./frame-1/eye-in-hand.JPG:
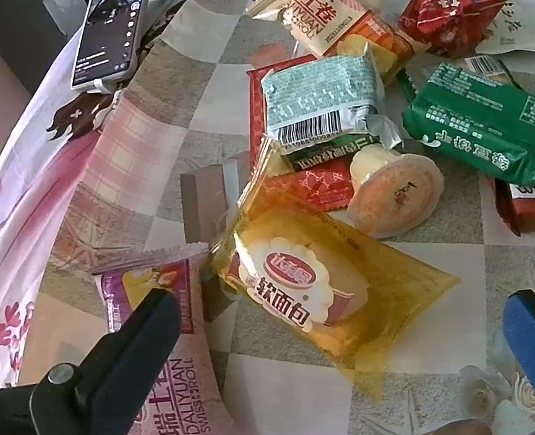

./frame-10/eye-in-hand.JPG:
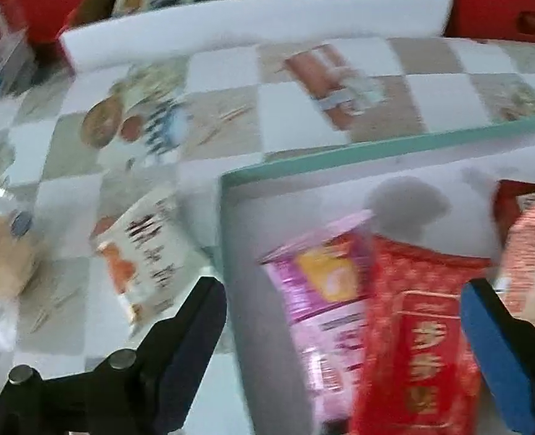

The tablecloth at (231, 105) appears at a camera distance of 282 millimeters.
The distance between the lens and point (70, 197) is 257 millimeters.
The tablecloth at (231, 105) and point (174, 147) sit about 54 millimeters from each other.
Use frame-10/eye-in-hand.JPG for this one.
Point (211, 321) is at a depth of 103 millimeters.
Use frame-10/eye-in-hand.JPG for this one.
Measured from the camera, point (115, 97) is 299 millimeters away.
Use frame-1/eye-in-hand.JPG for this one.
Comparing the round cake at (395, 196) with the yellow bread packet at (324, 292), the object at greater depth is the round cake.
